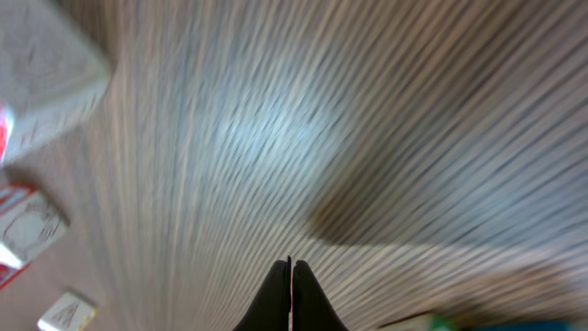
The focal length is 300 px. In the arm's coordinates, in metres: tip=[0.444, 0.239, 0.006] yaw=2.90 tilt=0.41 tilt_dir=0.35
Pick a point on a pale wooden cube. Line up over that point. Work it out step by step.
Pale wooden cube: pixel (68, 316)
Going straight down, the gripper lands at: (305, 239)
Gap right in the picture ≈ -0.211 m
Gap up in the picture ≈ -0.182 m
Picture right, in the arm's axes = (cos(yaw), sin(yaw)) = (cos(2.90), sin(2.90)) = (-0.971, 0.239)
Picture up, in the arm's axes = (-sin(yaw), cos(yaw)) = (-0.239, -0.971)
Move = gap right × picture right + gap up × picture up = -0.211 × (-0.971, 0.239) + (-0.182) × (-0.239, -0.971) = (0.248, 0.126) m
Target = tip + move = (0.444, 0.239) + (0.248, 0.126) = (0.692, 0.365) m
Distance to move = √(0.248² + 0.126²) = 0.278 m
Already lined up (within 0.02 m)? 0.278 ≥ 0.02, so no
